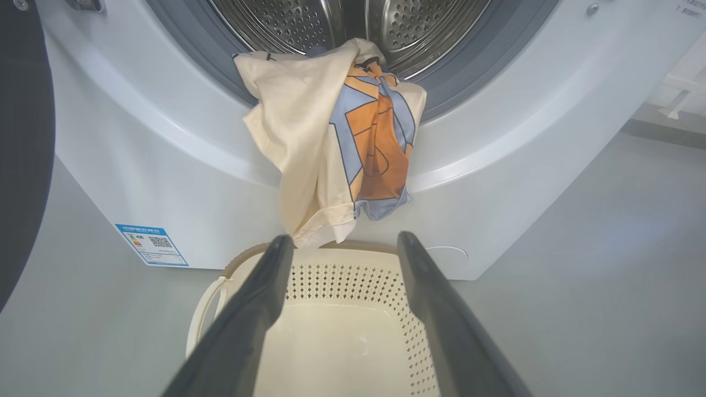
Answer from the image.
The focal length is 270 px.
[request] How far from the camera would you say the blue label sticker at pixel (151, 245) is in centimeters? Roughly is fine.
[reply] 40 cm.
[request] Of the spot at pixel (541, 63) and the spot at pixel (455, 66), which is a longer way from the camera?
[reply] The spot at pixel (455, 66).
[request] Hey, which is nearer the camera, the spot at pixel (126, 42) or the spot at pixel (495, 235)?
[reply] The spot at pixel (126, 42).
